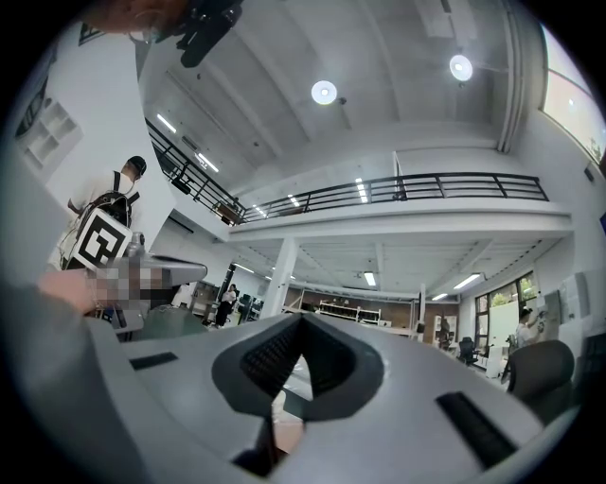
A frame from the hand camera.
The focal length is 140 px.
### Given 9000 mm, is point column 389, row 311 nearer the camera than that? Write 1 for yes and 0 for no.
1

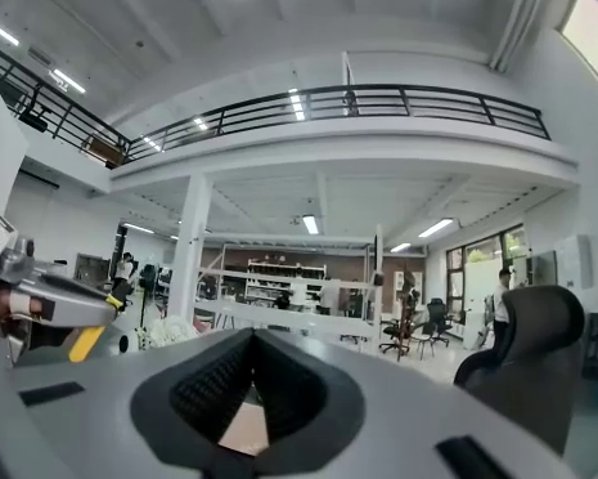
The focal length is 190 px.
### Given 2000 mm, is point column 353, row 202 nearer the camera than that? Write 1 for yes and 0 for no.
0

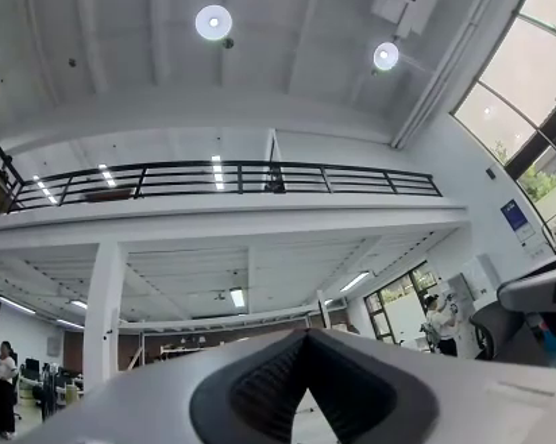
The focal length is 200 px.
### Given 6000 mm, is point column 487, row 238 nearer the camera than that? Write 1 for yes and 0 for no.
1

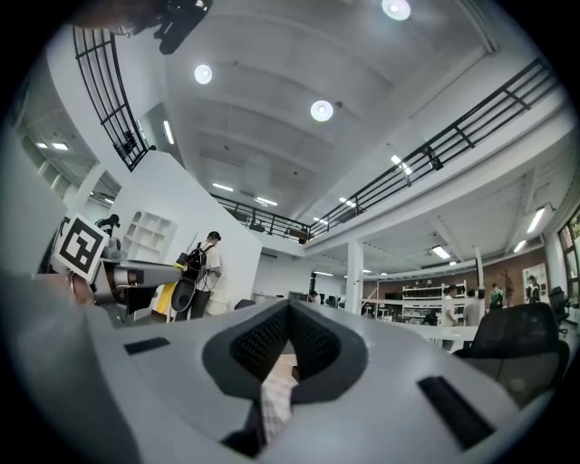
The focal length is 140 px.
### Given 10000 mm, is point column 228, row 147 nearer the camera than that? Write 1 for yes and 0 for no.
1

